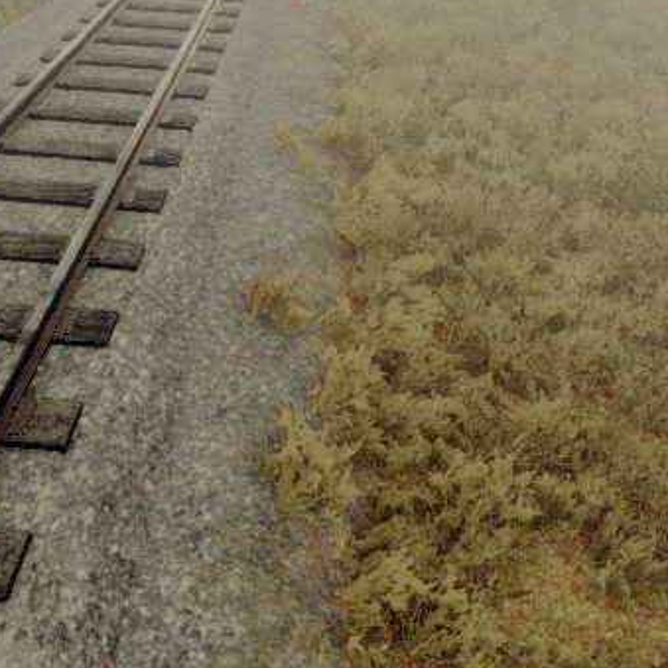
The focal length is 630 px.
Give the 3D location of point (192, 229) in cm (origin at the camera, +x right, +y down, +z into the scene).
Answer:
(-136, -96, 592)

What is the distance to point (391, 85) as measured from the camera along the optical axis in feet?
32.1

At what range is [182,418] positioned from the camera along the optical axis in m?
4.21

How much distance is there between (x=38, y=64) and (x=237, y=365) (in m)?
6.69

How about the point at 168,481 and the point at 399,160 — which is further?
the point at 399,160

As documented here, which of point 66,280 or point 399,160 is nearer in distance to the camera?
point 66,280

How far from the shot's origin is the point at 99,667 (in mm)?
2836

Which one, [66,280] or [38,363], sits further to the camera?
[66,280]

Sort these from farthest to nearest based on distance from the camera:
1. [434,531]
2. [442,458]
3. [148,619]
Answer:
1. [442,458]
2. [434,531]
3. [148,619]

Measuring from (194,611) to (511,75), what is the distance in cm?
966

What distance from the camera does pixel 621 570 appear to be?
4198mm

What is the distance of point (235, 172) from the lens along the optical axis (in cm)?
716

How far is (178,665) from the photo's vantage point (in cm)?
293

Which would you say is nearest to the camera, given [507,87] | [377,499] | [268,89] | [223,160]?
[377,499]

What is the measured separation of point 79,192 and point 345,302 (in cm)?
290

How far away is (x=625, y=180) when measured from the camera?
805cm

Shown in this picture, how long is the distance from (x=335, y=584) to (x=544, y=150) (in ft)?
24.1

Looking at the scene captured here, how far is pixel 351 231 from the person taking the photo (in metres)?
6.27

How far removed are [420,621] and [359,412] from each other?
1415mm

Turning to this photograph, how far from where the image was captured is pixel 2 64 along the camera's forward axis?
29.9ft

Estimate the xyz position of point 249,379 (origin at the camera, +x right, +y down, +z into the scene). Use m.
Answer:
(-0.64, 0.35, 4.60)

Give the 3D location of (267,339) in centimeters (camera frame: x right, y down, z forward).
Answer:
(-55, 6, 498)

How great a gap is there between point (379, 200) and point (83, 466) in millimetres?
4249
